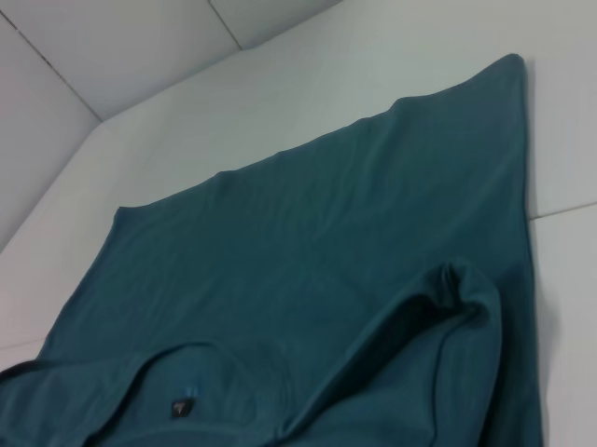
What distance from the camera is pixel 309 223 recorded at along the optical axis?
50.8 centimetres

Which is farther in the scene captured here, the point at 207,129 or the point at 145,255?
the point at 207,129

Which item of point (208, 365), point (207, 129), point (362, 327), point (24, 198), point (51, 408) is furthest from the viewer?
point (24, 198)

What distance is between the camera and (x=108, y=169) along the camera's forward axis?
95.3 centimetres

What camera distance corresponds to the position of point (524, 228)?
1.202 feet

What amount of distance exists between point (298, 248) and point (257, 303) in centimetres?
6.0

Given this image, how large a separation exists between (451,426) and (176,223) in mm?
441

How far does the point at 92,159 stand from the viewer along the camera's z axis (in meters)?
1.045

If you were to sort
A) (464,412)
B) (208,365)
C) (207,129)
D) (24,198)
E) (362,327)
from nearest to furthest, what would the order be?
(464,412) → (362,327) → (208,365) → (207,129) → (24,198)

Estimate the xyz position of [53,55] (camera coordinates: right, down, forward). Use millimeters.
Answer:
(-490, -335, 1118)

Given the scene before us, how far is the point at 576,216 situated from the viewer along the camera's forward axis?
35.3 centimetres

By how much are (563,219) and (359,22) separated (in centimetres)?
51.6

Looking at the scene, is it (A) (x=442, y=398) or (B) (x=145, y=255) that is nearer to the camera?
(A) (x=442, y=398)

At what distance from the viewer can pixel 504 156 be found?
426 mm

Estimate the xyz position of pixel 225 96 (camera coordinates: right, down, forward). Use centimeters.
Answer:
(-12.3, -20.3, 88.7)

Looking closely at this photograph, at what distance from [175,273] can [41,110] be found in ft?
2.311

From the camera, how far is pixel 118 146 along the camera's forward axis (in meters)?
1.014

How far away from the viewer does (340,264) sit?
44.4 cm

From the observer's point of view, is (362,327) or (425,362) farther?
(362,327)

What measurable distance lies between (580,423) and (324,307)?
7.57 inches

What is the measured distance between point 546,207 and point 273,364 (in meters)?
0.215

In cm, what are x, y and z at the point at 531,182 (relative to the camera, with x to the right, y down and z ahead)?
(15.7, -3.1, 39.5)

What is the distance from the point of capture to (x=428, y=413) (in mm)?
312
